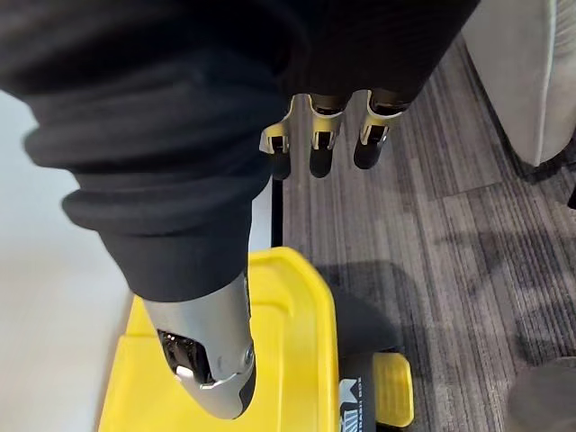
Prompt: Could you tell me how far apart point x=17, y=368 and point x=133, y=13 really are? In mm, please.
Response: Point x=17, y=368 and point x=133, y=13 sit about 440 mm from each other.

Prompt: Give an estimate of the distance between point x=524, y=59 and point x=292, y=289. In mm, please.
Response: The 3D distance between point x=524, y=59 and point x=292, y=289 comes to 341 mm.

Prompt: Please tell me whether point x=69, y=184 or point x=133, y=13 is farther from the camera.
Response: Comparing point x=133, y=13 and point x=69, y=184, the more distant object is point x=69, y=184.

